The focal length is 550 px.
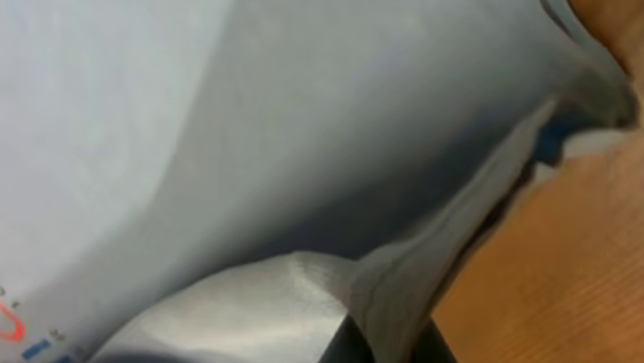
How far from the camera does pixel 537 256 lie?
8.87 inches

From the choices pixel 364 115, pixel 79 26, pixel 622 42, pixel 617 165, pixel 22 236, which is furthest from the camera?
pixel 22 236

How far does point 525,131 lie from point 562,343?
0.386ft

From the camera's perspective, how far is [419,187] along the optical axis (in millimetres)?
226

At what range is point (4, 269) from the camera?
0.412 m

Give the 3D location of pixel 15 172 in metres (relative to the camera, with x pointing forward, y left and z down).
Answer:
(0.332, 0.172, -0.006)

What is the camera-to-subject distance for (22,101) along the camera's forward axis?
29.1 cm

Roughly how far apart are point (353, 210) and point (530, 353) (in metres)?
0.113

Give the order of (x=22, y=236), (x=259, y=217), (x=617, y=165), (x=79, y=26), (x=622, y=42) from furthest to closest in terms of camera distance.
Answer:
(x=22, y=236) > (x=259, y=217) > (x=79, y=26) > (x=617, y=165) > (x=622, y=42)

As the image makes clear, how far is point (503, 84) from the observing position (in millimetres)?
184

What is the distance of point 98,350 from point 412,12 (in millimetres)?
366

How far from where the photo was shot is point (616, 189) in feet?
0.631

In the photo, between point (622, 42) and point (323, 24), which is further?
point (323, 24)

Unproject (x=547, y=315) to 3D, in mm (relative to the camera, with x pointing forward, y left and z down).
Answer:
(244, -103, 61)

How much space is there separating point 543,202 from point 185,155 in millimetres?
164

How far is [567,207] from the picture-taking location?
0.673 ft

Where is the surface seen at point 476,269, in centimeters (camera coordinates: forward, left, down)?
(24.3, -7.0, 4.0)

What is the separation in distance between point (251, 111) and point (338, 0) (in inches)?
2.68

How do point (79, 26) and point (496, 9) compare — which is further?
point (79, 26)

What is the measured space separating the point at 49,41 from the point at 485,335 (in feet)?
0.809

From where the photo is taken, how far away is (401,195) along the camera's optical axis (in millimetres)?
233

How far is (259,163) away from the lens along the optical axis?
0.833 feet

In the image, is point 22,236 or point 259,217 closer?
point 259,217
